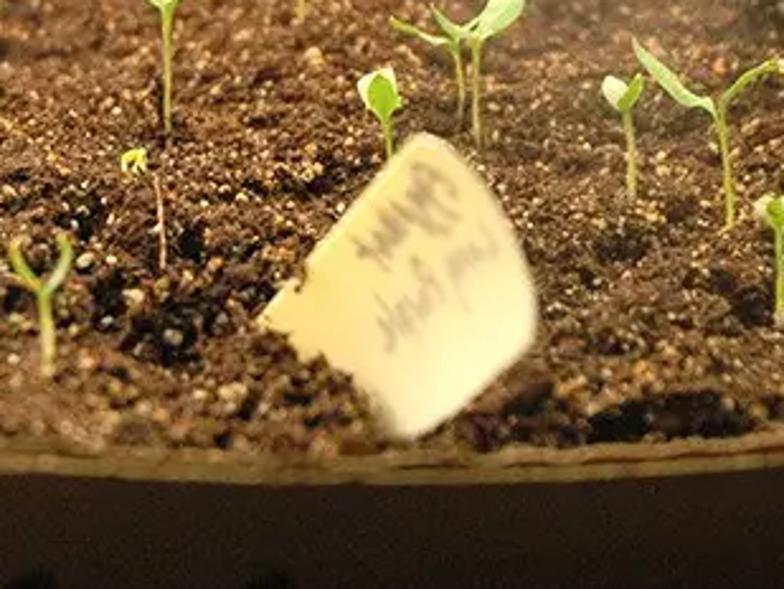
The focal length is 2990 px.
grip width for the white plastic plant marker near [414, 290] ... 39 mm
